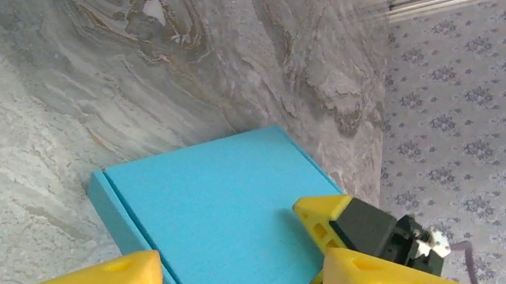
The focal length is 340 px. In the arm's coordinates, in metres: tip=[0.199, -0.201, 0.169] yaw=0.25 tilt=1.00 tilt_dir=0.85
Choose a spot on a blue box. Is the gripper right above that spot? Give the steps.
Blue box: at (210, 204)
Spot straight below the gripper: (24, 212)
Error right in the picture ≈ 0.096 m
Error up in the picture ≈ -0.001 m
Picture right, in the arm's axes = (cos(yaw), sin(yaw)) = (cos(0.25), sin(0.25)) = (0.969, 0.247)
Picture up, in the arm's axes = (-sin(yaw), cos(yaw)) = (-0.247, 0.969)
Move = error right · picture right + error up · picture up = 0.096 · (0.969, 0.247) + (-0.001) · (-0.247, 0.969) = (0.093, 0.023) m
Goal = tip + move = (0.199, -0.201) + (0.093, 0.023) = (0.292, -0.178) m
Length of the move = √(0.093² + 0.023²) = 0.096 m
Lined up (within 0.02 m)? 0.096 ≥ 0.02, so no
